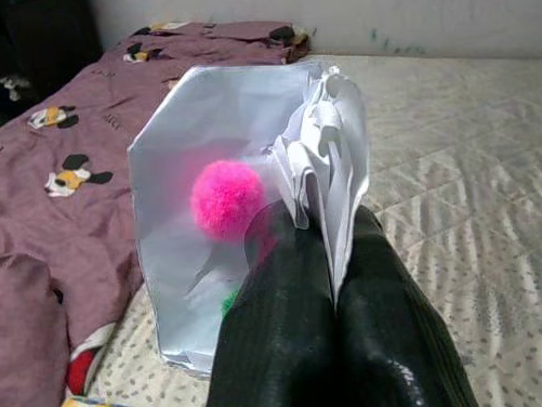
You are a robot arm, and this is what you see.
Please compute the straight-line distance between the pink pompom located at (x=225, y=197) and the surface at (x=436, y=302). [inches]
20.4 in.
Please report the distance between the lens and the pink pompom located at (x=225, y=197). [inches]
4.3 in.
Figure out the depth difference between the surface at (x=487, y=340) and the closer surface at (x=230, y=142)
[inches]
15.5 in.
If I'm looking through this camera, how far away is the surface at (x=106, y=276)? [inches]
23.8 in.
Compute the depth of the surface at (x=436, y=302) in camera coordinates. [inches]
22.1 in.
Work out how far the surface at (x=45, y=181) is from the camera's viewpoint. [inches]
33.2 in.
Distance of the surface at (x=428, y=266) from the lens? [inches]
24.1 in.
